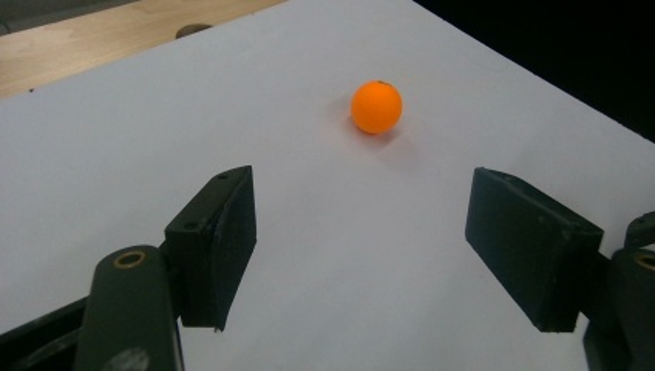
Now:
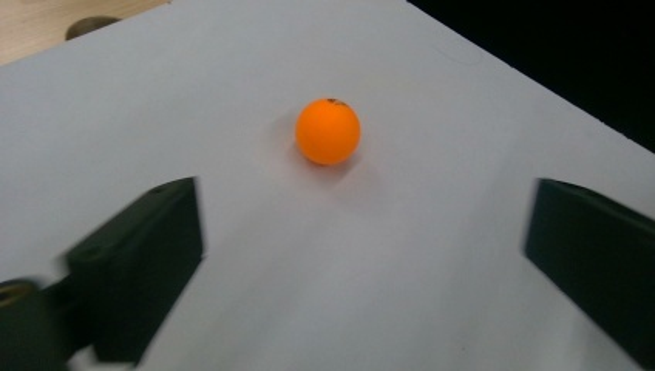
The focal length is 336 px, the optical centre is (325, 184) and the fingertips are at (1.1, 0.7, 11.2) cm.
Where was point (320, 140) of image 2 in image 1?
[370, 110]
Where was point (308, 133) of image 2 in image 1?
[361, 105]
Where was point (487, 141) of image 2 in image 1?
[510, 130]
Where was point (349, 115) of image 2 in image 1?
[394, 93]
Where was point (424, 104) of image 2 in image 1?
[455, 97]
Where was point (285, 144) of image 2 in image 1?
[341, 118]
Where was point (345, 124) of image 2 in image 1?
[390, 100]
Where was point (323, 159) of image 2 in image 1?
[372, 129]
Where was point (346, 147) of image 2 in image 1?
[391, 118]
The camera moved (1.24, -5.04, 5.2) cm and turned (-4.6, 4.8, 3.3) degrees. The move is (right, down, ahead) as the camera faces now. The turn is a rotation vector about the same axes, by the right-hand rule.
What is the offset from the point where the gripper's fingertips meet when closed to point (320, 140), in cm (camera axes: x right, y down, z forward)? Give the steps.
Same point in image 1: (370, 110)
Lens distortion: small
Corrected for the turn = (370, 110) rotated by (4.6, -4.8, -3.3) degrees = (337, 80)
Parallax in y = 80 - 140 = -60 px
Pixels from centre = 80 - 184 = -104 px
Depth = (focal length × move down - pixels from centre × move ahead) / parallax = (336 × (-5.04) - (-104) × 5.2) / (-60) = (-1693.44 - (-540.8)) / (-60) = -1152.64 / (-60) = 19.2 cm
Right of the camera = (x - centre x) × depth / focal length = (320 - 325) × 19.2 / 336 = -0.3 cm
Down from the camera = (y - centre y) × depth / focal length = (140 - 184) × 19.2 / 336 = -2.5 cm
Offset = (right, down, depth) - fingertips = (-0.3, -2.5, 19.2) - (1.1, 0.7, 11.2) = (-1.4, -3.2, 8.0) cm
Between the fingers? no
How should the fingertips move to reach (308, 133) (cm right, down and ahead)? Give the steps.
Same point in image 1: (361, 105)
Lens distortion: small
Corrected for the turn = (361, 105) rotated by (4.6, -4.8, -3.3) degrees = (328, 75)
Parallax in y = 75 - 133 = -58 px
Pixels from centre = 75 - 184 = -109 px
Depth = (focal length × move down - pixels from centre × move ahead) / parallax = (336 × (-5.04) - (-109) × 5.2) / (-58) = (-1693.44 - (-566.8)) / (-58) = -1126.64 / (-58) = 19.4 cm
Right of the camera = (x - centre x) × depth / focal length = (308 - 325) × 19.4 / 336 = -1.0 cm
Down from the camera = (y - centre y) × depth / focal length = (133 - 184) × 19.4 / 336 = -2.9 cm
Offset = (right, down, depth) - fingertips = (-1.0, -2.9, 19.4) - (1.1, 0.7, 11.2) = (-2.1, -3.6, 8.2) cm
Between the fingers? no
